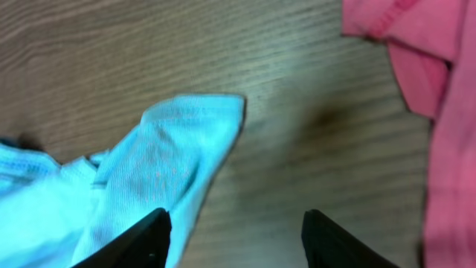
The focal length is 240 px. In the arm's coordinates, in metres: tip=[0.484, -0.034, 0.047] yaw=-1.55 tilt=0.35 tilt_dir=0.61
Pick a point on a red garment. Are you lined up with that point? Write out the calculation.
Red garment: pixel (425, 28)
Spot straight below the gripper: (253, 177)
Offset right in the picture ~ 0.083 m
Offset up in the picture ~ 0.081 m
Picture right, in the arm's axes = (cos(yaw), sin(yaw)) = (cos(-1.55), sin(-1.55)) = (0.021, -1.000)
Picture up, in the arm's axes = (-sin(yaw), cos(yaw)) = (1.000, 0.021)
Move = offset right * picture right + offset up * picture up = 0.083 * (0.021, -1.000) + 0.081 * (1.000, 0.021) = (0.083, -0.081) m
Goal = tip + move = (0.484, -0.034) + (0.083, -0.081) = (0.567, -0.115) m
Distance to move = sqrt(0.083**2 + (-0.081)**2) = 0.116 m
Lined up (within 0.02 m)? 0.116 >= 0.02, so no
